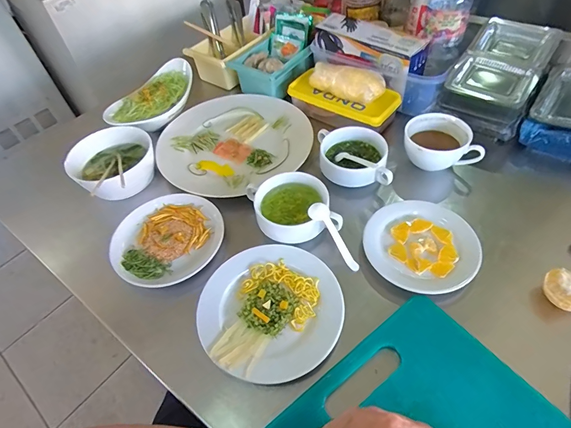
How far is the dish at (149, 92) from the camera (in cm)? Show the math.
Opposite edges: (108, 124), (189, 63)
Physical size ≈ 19.4 cm
Size in pixels = √((189 - 108)² + (124 - 63)²) = 101 px
Focal length ≈ 360 px
Distance = focal length × physical size / size in pixels = 360 × 19.4 / 101 = 69.1 cm
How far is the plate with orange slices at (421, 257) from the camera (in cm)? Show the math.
Opposite edges: (363, 247), (482, 247)
Physical size ≈ 15.8 cm
Size in pixels = 482 - 363 = 119 px
Distance = focal length × physical size / size in pixels = 360 × 15.8 / 119 = 47.8 cm
